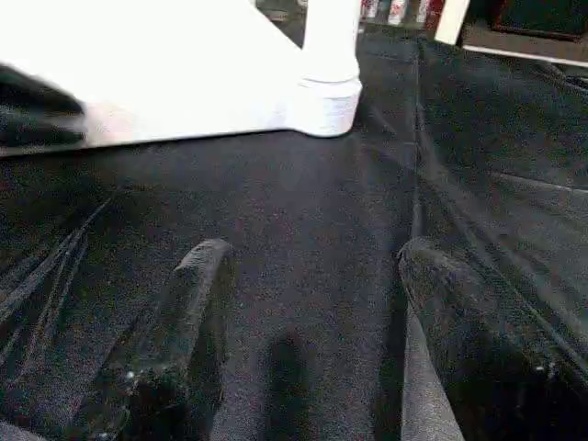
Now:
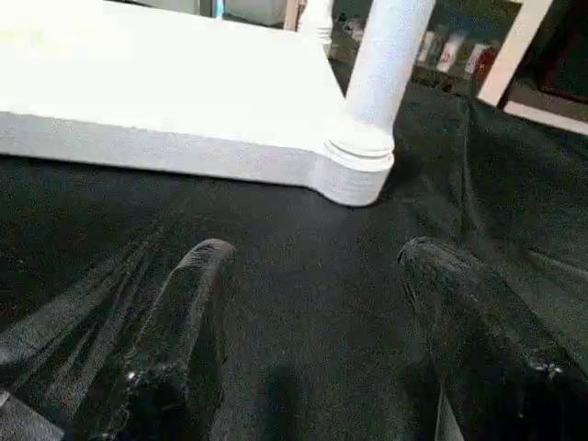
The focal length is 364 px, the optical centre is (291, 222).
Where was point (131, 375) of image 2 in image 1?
on the gripper
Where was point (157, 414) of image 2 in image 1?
on the gripper
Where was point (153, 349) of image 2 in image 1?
on the gripper
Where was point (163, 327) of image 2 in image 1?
on the gripper
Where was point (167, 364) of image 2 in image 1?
on the gripper
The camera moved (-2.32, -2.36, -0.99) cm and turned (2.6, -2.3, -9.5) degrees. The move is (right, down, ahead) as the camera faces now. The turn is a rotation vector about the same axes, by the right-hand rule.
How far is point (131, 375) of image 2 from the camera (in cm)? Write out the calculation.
In image 1: it moves with the camera, so can't triangulate
Depth by eye: about 5.9 cm
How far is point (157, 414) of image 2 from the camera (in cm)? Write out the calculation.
In image 1: it moves with the camera, so can't triangulate
Depth by eye: about 6.0 cm
